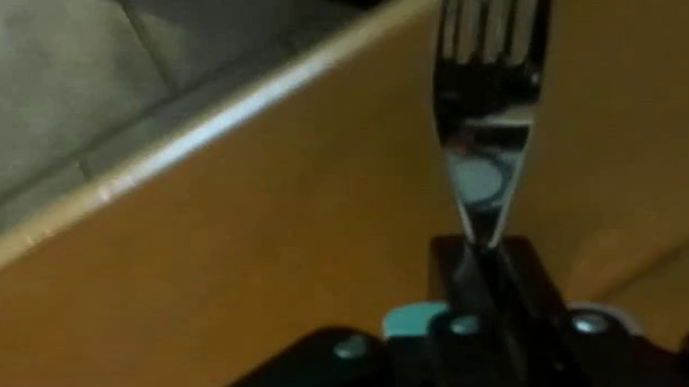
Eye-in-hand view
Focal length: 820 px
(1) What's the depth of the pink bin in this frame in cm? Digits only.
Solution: Not in view
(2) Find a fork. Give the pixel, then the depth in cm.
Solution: (490, 85), 16.4 cm
